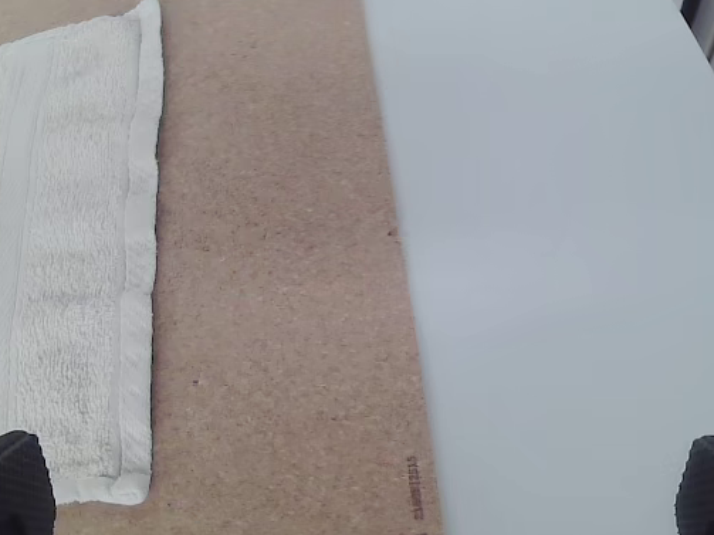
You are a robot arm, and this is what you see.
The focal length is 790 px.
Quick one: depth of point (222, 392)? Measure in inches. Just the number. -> 11.4
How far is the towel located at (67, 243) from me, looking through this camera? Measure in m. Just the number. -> 0.323
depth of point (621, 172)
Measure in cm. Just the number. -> 33.3
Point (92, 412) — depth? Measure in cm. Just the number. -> 28.3
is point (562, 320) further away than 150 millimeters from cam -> yes
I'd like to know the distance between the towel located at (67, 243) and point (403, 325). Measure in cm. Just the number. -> 15.1
